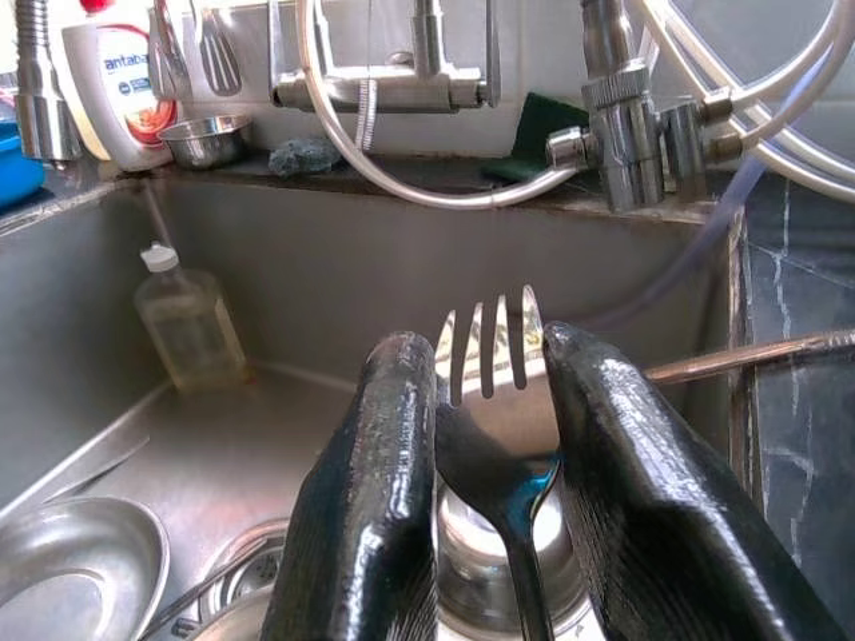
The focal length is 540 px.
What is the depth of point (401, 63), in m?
0.399
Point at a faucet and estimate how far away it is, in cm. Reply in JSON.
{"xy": [48, 134], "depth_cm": 28.4}
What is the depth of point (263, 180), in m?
0.476
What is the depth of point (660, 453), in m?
0.061
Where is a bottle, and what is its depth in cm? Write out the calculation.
Pixel: (179, 301)
Opposite edges: (152, 245), (221, 387)
Span in the image = sqrt((221 - 152)**2 + (387 - 245)**2) = 158 px
Physical span ~ 17.0 cm
Distance from the camera = focal length * physical span / span in the image = 540 * 17.0 / 158 = 58.1 cm
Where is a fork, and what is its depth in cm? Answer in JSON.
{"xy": [497, 441], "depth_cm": 9.4}
